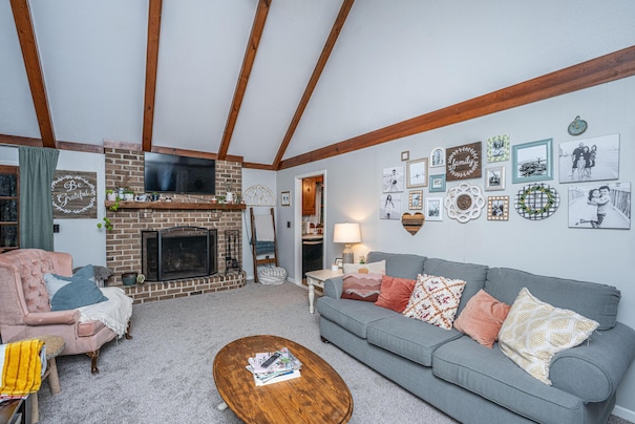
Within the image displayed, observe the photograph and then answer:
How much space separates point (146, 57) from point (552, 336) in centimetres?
464

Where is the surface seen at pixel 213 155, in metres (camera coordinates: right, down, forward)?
(-1.87, -1.02, 5.35)

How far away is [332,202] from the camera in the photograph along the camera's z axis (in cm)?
460

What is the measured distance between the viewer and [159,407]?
6.86 feet

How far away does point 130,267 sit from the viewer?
4.71 metres

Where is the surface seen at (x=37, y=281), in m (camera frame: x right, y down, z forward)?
(-2.49, 0.62, 2.68)

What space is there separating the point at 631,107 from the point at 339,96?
303cm

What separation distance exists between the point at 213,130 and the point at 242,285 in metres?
2.74

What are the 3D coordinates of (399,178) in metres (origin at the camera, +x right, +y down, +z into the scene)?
(0.97, -0.39, 3.47)

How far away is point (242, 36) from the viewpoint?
12.0 feet

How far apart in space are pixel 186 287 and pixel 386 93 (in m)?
4.14

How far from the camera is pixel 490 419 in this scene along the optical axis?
171 cm

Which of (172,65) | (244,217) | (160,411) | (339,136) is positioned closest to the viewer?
(160,411)

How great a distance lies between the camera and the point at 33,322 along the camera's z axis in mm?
2395

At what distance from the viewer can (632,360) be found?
1778 mm

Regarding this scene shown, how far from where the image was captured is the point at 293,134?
5369 mm

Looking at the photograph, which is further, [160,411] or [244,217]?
[244,217]

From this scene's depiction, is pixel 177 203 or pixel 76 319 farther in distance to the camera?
pixel 177 203

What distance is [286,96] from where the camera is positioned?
462cm

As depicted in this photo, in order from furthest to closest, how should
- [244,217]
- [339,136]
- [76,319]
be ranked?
[244,217] > [339,136] > [76,319]

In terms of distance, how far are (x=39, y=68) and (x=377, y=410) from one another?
4.73m

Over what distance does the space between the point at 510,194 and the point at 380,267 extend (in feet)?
4.71

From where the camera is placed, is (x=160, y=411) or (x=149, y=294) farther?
(x=149, y=294)
